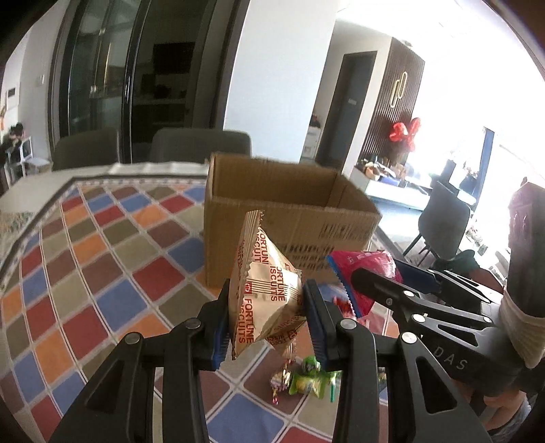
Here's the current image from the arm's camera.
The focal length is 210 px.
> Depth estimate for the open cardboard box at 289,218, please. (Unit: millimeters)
The open cardboard box at 289,218 sits about 231 mm away.
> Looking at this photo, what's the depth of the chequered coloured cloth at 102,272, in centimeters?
25.6 cm or so.
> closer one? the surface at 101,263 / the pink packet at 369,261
The pink packet at 369,261, it seems.
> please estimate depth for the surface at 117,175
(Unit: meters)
Close to 0.508 m.
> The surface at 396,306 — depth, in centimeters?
10.5 cm, roughly.
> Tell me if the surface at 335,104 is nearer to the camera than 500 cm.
yes
